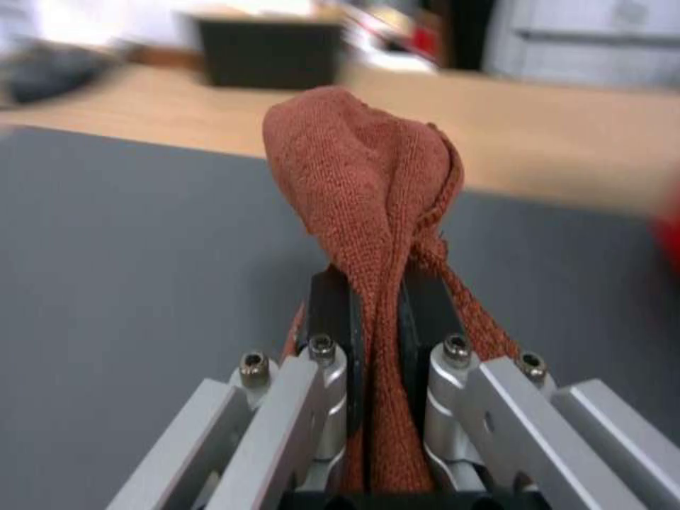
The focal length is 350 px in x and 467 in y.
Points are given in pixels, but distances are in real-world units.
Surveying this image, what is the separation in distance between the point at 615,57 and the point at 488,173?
2.574 m

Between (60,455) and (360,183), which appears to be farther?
(60,455)

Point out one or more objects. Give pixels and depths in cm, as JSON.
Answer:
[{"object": "towel", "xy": [368, 183], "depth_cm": 12.5}]

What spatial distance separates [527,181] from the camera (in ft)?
1.200

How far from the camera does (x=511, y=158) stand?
0.394 m

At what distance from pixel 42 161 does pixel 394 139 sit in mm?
474

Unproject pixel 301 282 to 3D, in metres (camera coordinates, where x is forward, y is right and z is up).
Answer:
(0.284, -0.032, -0.015)

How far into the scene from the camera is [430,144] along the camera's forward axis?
141 millimetres

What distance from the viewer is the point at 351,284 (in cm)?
11.0

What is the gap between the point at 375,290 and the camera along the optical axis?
108 millimetres

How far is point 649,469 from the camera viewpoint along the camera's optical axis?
61 millimetres

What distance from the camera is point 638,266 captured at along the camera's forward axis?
28.7 centimetres

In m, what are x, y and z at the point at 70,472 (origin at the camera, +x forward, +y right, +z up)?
(0.198, -0.155, -0.092)

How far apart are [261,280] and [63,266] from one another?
0.179 meters

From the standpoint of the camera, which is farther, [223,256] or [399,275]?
[223,256]

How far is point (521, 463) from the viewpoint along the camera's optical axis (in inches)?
2.55

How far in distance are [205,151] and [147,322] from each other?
0.206 meters

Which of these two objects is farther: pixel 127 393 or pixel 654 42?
pixel 654 42
